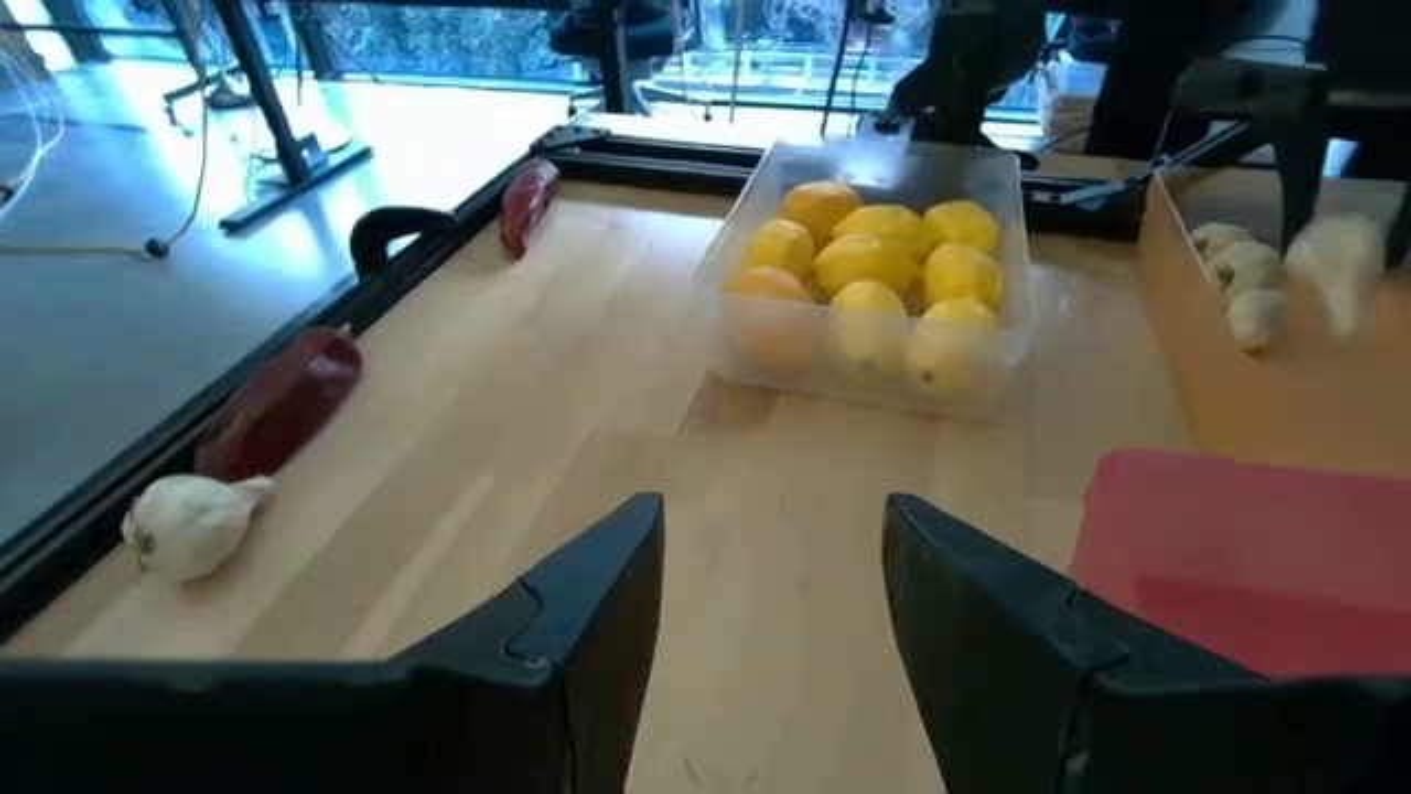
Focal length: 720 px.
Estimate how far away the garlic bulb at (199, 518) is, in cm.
30.8
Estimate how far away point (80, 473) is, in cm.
161.7
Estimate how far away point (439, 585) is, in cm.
32.9
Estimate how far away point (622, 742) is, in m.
0.08
